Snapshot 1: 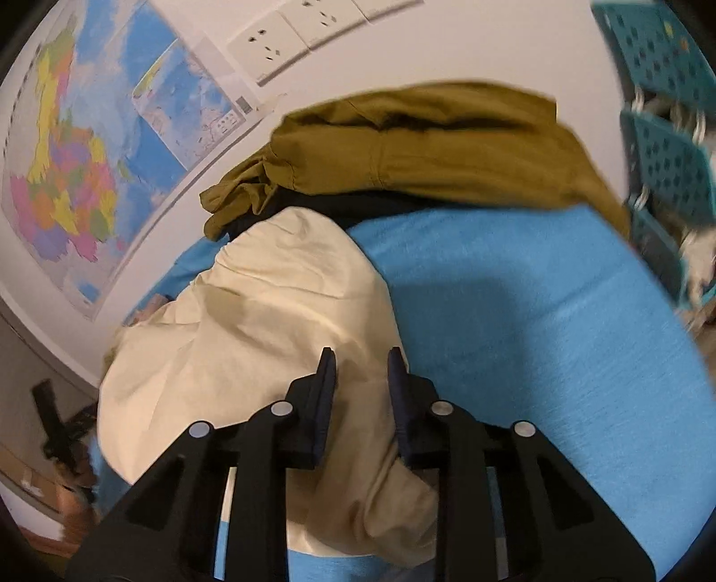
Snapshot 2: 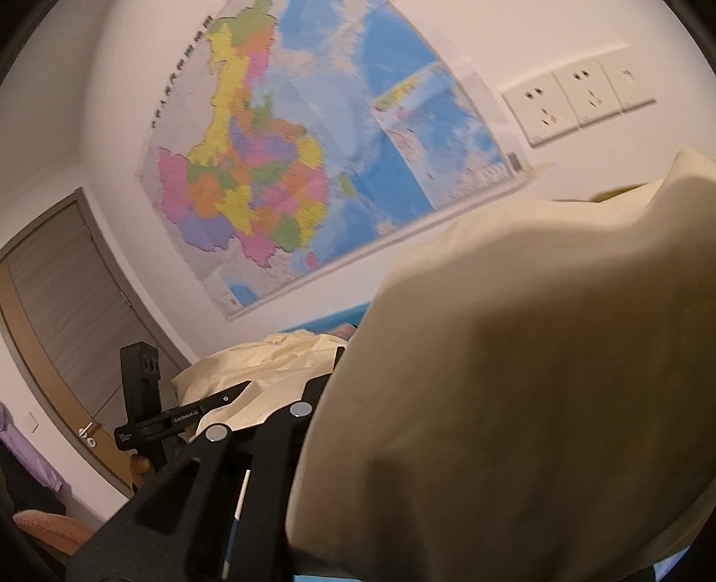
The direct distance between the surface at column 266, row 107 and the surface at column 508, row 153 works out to 15.4 inches.
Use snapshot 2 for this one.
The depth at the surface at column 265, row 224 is 21.4 inches.
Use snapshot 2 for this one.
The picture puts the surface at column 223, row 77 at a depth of 14.0 inches.
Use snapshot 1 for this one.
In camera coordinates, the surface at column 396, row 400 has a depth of 3.4 inches.
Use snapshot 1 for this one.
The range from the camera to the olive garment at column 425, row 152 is 7.0 inches.
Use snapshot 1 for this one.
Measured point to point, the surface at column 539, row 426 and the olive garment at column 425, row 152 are 7.2 inches apart.
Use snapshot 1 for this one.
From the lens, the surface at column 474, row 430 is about 2.6 inches away.
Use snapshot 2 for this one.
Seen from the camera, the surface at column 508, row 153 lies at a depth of 11.8 inches.
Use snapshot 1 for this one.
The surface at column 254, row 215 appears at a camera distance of 11.7 inches.
